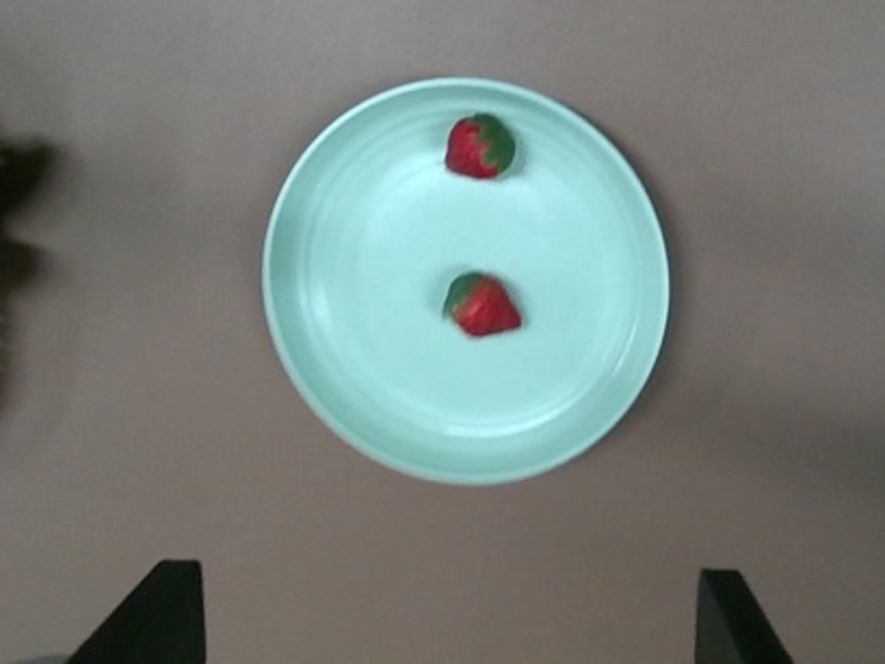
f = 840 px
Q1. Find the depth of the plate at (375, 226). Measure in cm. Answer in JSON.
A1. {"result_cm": 42.5}

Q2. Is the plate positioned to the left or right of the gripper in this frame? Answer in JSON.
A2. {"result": "left"}

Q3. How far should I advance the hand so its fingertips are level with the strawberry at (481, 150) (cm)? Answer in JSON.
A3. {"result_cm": 22.6}

